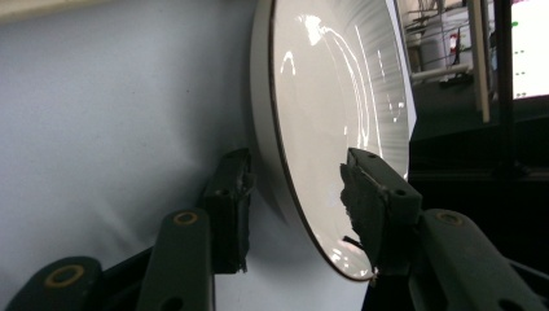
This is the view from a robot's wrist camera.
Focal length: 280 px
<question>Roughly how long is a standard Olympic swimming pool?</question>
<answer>50 metres</answer>
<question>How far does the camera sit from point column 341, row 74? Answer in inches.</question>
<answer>Point column 341, row 74 appears at a camera distance of 7.6 inches.</answer>
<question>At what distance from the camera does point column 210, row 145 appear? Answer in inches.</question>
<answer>From the viewpoint of this photo, point column 210, row 145 is 4.1 inches away.</answer>
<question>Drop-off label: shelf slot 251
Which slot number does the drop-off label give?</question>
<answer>The label gives slot 251.</answer>
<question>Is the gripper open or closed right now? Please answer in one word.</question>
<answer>Open</answer>
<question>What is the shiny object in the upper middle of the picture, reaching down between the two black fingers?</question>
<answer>It looks like a glossy white plate with a dark rim.</answer>
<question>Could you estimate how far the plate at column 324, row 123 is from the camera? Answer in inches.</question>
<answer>The distance from the camera to the plate at column 324, row 123 is 6.7 inches.</answer>
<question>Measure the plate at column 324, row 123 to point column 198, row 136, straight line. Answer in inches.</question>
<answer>The plate at column 324, row 123 and point column 198, row 136 are 3.6 inches apart.</answer>
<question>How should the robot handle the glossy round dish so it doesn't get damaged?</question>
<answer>Grip it gently but firmly by the rim and set it down slowly, since it could chip or slip.</answer>
